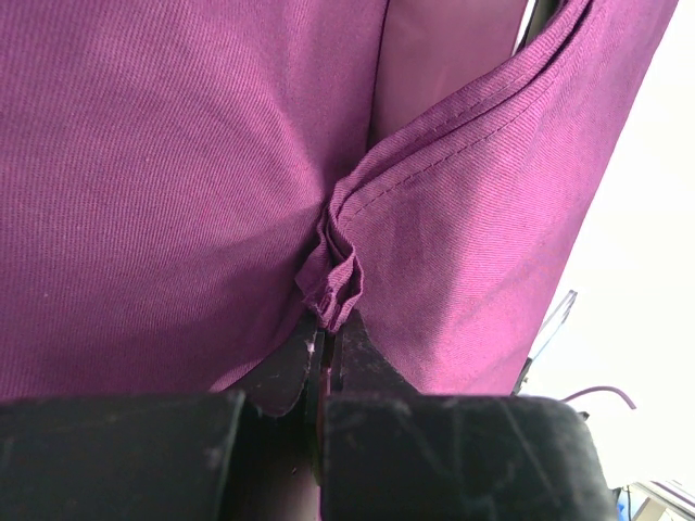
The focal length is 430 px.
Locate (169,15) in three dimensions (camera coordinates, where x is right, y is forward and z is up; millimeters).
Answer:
(-32, 75, 45)

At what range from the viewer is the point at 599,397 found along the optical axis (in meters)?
0.78

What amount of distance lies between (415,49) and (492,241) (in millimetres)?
63

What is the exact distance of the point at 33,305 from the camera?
0.261 ft

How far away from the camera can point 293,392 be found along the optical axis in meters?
0.07

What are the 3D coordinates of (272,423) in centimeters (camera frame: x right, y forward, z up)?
(-0.8, 4.3, -1.6)

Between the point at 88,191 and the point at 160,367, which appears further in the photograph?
the point at 160,367

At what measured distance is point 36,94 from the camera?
0.219 feet

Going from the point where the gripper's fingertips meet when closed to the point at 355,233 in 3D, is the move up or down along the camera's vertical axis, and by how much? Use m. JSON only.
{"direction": "up", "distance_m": 0.026}

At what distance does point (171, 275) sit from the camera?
10.0 cm

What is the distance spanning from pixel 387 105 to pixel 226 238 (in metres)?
0.07

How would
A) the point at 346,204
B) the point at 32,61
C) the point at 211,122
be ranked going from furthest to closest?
the point at 346,204 > the point at 211,122 > the point at 32,61

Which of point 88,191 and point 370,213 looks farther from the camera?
point 370,213

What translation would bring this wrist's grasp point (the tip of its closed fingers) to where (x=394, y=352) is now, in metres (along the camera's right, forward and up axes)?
(0.022, 0.004, -0.015)

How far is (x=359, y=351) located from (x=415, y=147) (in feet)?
0.19

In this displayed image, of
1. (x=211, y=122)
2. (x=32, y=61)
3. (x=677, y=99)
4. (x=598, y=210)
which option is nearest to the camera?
(x=32, y=61)

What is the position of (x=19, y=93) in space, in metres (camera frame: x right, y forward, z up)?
(-0.052, 0.065, 0.027)

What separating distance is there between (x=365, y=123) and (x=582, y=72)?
6.6cm

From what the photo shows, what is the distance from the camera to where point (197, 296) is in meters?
0.11

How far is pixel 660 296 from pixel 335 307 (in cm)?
72.4

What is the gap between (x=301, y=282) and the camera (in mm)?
135

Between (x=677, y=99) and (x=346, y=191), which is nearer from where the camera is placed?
(x=346, y=191)

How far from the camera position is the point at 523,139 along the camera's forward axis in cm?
11.6

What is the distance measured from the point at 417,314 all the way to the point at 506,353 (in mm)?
87

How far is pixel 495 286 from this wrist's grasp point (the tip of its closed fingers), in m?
0.06

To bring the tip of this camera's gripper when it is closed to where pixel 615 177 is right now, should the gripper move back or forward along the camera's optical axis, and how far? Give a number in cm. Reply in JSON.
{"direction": "forward", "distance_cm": 47.8}

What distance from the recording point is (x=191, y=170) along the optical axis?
93 millimetres
